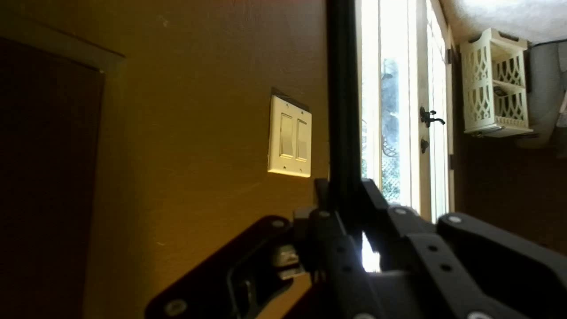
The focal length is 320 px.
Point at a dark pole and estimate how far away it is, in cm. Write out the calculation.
Location: (345, 183)
Edges: (329, 120), (359, 119)
Apparent size = √((359 - 329)² + (120 - 119)²) = 30 px
Actual size ≈ 1.4 cm
Distance from the camera = focal length × actual size / apparent size = 320 × 1.4 / 30 = 14.9 cm
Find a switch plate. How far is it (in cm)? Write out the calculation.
Location: (290, 125)
Edges: (288, 174), (292, 104)
Apparent size = √((292 - 288)² + (174 - 104)²) = 70 px
Actual size ≈ 11.5 cm
Distance from the camera = focal length × actual size / apparent size = 320 × 11.5 / 70 = 52.6 cm
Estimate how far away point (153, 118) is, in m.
0.321
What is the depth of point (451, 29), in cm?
244.9
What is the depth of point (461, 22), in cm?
239.2
